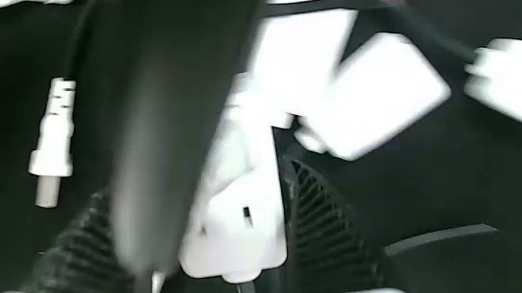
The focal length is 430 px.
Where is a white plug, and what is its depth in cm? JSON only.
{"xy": [51, 161], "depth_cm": 17.8}
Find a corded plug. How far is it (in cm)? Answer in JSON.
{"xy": [511, 70], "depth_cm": 17.5}
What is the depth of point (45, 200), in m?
0.19
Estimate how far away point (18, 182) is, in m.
0.20
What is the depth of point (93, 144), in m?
0.19
